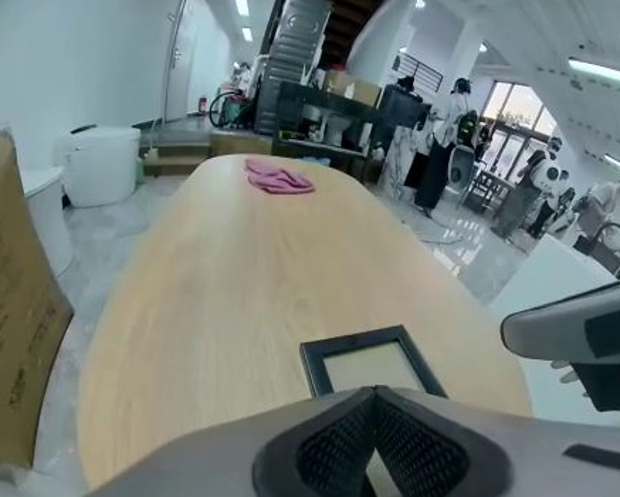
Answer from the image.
Which sits further from the lens, the spot at (497,202) or the spot at (390,146)? -> The spot at (497,202)
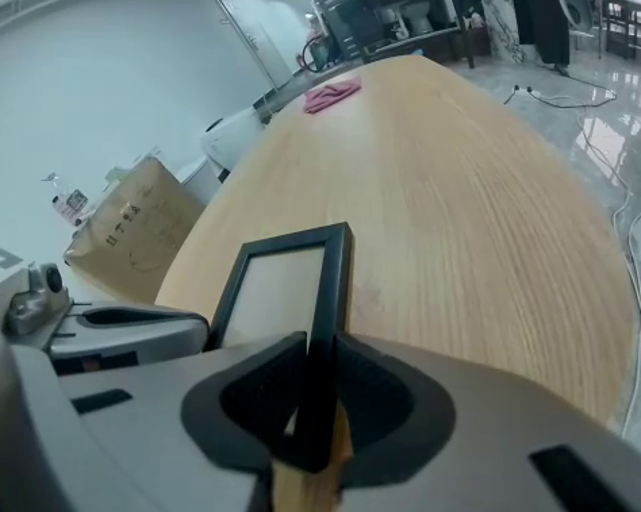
Which sits further from the lens, the spot at (423,219) or the spot at (414,99)? -> The spot at (414,99)
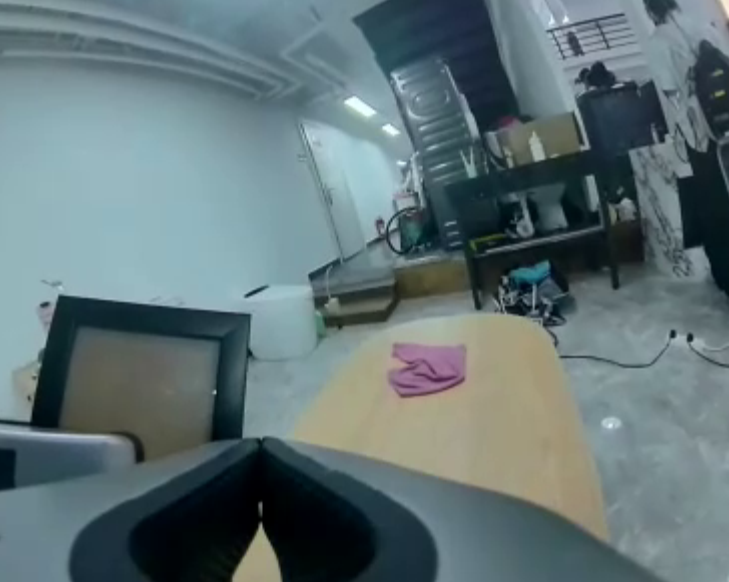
Which sits further from the lens, the spot at (361,339) or the spot at (83,271)? -> The spot at (361,339)
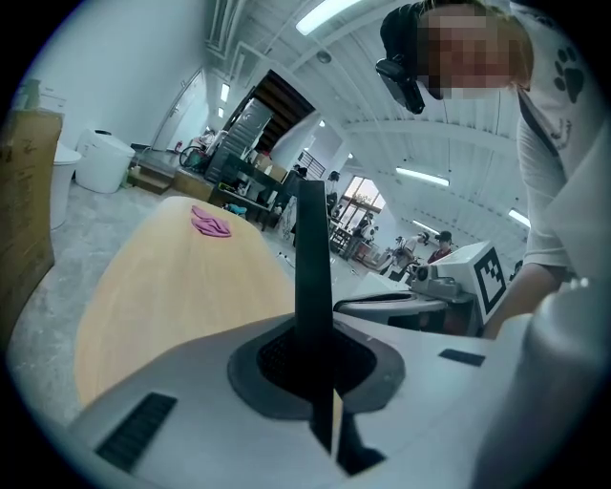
Which sits further from the lens, the spot at (178,270) or the spot at (287,137)? -> The spot at (287,137)
